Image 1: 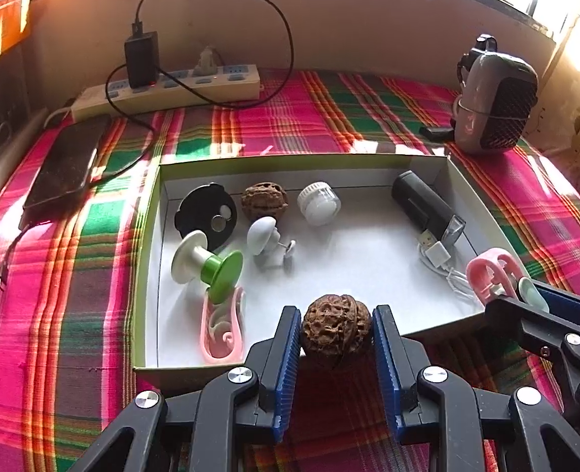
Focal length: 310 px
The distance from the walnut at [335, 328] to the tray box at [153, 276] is 12.3cm.
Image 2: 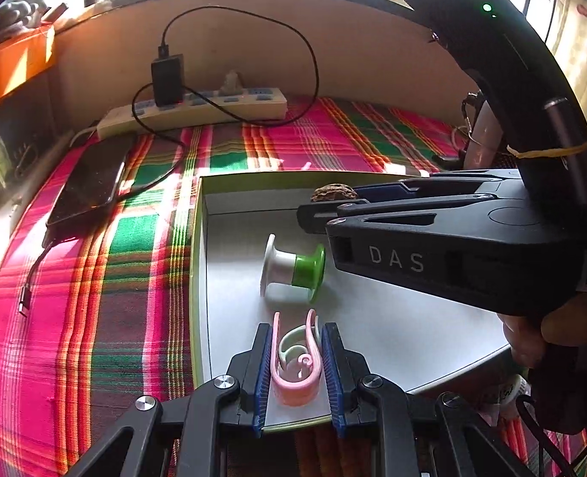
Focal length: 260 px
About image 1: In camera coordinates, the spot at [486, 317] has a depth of 12.5cm.
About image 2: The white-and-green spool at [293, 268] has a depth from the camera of 13.0cm.
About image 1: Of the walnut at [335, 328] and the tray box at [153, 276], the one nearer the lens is the walnut.
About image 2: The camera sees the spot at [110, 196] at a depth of 17.6cm.
